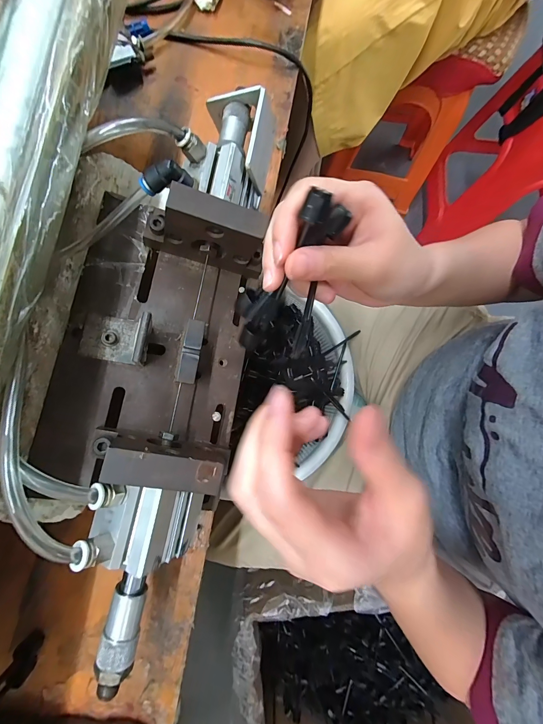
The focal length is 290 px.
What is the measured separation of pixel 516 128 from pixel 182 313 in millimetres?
988

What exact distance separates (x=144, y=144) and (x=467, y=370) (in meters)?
0.44

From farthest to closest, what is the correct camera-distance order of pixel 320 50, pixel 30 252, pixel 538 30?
pixel 538 30 → pixel 320 50 → pixel 30 252

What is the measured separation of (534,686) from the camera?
0.657ft

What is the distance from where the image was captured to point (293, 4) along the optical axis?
1.153ft

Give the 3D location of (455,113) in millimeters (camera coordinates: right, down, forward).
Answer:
(468, -651, 780)

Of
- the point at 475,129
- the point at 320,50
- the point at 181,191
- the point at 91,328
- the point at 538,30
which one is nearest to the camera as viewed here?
the point at 181,191

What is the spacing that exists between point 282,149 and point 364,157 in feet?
3.63

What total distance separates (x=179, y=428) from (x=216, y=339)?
0.08 meters

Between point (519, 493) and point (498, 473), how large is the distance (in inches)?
0.63

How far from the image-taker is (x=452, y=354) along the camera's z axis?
1.195 ft

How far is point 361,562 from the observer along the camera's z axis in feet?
0.43

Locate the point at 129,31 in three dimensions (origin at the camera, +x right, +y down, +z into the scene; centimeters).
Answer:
(-16.2, -37.4, 30.2)

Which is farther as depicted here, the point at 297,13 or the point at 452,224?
the point at 452,224

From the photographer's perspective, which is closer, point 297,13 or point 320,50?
point 297,13

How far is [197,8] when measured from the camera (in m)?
0.33

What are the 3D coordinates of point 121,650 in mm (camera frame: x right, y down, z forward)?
(-97, 181, 187)

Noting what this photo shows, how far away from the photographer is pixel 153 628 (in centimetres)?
25.2

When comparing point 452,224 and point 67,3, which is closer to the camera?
point 67,3

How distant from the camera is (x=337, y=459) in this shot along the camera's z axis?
456 mm

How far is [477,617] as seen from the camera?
0.23 meters

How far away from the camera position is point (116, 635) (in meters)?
0.19

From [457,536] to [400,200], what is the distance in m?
1.05
